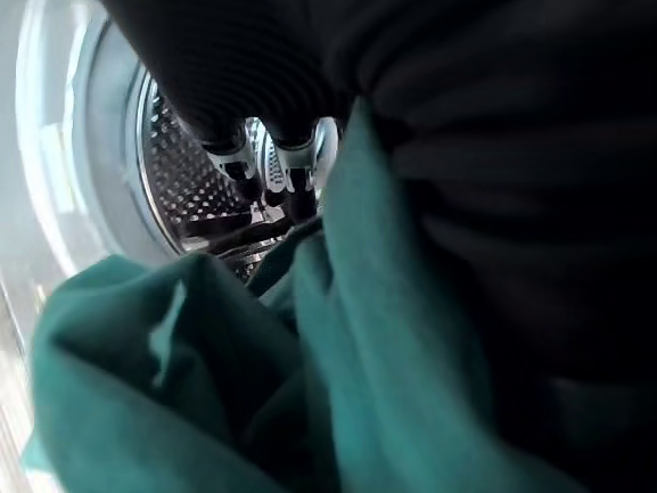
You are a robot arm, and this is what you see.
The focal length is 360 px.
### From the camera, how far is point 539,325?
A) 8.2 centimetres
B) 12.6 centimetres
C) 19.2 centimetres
A

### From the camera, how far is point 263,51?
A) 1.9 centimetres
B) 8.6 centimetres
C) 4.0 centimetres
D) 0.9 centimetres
B

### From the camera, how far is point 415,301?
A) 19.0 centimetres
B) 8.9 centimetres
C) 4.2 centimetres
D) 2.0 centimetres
B

